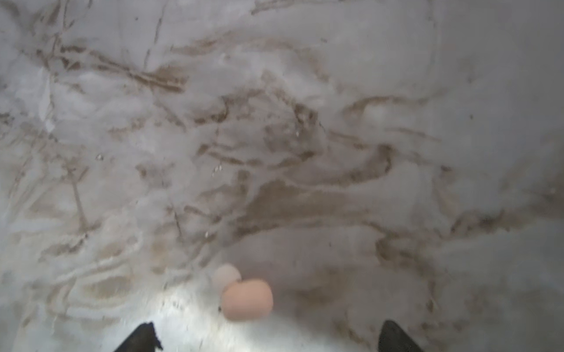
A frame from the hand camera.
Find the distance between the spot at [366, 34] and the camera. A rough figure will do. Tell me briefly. Roughly 12 cm.
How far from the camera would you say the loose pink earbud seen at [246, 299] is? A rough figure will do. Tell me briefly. 12 cm or so.
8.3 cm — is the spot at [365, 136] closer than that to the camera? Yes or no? no
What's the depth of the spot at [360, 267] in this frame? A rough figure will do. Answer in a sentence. I'd say 12 cm.
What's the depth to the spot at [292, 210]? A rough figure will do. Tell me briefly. 13 cm or so.
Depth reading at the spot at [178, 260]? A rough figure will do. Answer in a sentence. The camera is 14 cm from the spot at [178, 260].
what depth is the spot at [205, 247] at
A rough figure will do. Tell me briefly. About 13 cm.
